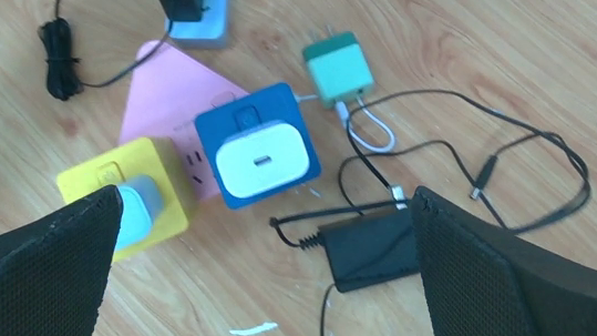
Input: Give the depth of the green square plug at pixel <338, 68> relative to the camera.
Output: 34.5 centimetres
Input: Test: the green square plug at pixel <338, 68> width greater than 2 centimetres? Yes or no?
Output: yes
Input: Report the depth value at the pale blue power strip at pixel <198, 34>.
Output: 35.5 centimetres
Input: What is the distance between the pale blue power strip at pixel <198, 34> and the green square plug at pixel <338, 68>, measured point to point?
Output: 10.6 centimetres
